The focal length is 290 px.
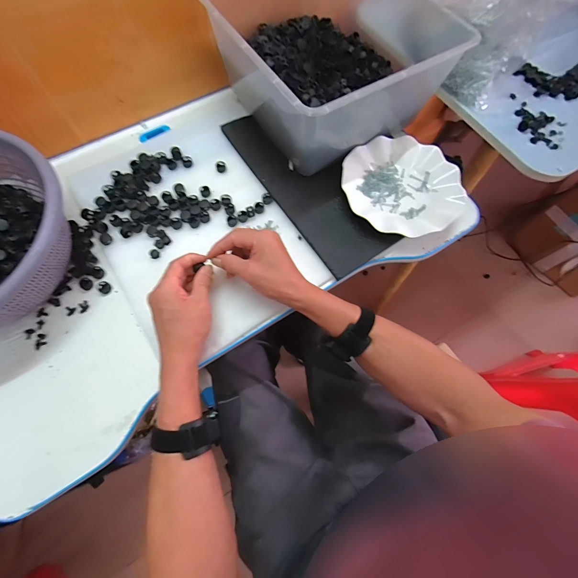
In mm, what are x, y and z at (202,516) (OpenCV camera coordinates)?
(-86, 227, 293)

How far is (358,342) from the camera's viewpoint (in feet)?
1.216

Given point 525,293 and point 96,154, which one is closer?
point 96,154

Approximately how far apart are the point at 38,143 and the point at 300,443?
665mm

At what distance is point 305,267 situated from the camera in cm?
45.6

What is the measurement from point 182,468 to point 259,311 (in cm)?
20.5

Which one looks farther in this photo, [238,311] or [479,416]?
[238,311]

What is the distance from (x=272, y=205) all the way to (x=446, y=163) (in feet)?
0.949

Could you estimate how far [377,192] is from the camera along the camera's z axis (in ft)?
1.550

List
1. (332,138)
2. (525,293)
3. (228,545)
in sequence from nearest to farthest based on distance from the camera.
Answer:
(228,545), (332,138), (525,293)

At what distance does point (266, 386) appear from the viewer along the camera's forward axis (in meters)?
0.556

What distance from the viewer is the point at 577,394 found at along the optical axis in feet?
1.990

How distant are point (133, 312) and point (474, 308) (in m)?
1.241

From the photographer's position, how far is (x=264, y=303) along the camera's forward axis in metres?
0.426

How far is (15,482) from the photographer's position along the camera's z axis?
35.0cm

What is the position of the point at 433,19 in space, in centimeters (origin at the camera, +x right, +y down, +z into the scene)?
(22.3, -41.7, 45.6)

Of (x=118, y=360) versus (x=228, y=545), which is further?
(x=118, y=360)

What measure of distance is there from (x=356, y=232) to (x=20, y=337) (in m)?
0.497

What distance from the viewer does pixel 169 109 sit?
544 mm

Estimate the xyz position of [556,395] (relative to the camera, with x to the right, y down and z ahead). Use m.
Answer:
(0.578, 0.231, 0.637)

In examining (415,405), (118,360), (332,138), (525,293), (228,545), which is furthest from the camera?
(525,293)

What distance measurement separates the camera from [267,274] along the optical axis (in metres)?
0.368

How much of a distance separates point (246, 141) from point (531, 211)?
110.7 cm
